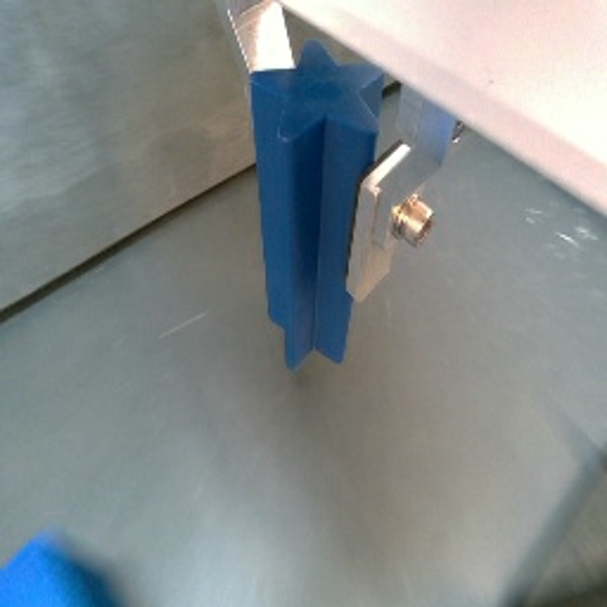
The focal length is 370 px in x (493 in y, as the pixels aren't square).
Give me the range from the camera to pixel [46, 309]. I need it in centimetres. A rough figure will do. approximately 23 cm
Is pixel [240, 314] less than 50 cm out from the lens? yes
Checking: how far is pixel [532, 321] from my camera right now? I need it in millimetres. approximately 224 mm
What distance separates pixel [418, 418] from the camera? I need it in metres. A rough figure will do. approximately 0.20 m
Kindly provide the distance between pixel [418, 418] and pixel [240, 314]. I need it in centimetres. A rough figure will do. approximately 11 cm
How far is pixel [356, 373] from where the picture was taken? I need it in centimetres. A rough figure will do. approximately 21 cm
